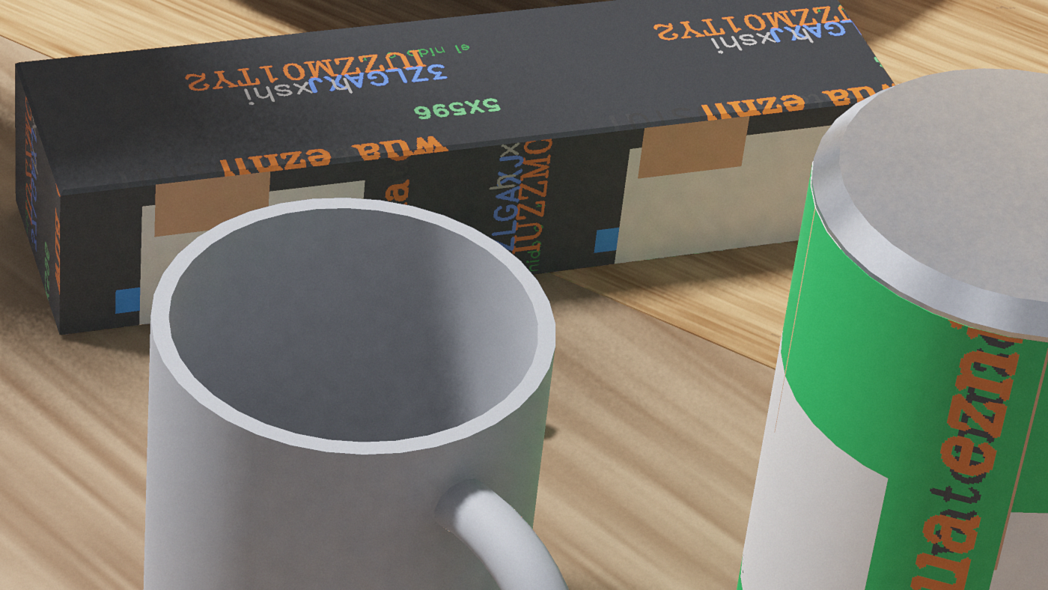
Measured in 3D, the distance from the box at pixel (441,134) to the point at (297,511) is 14.8 cm.
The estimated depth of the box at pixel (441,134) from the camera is 68.3 cm.
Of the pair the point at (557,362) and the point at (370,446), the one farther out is the point at (557,362).
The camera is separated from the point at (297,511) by 55.3 cm.
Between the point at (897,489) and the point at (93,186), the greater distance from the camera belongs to the point at (93,186).
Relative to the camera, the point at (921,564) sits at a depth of 57.1 cm.
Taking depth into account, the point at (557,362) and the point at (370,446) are 14.6 cm apart.
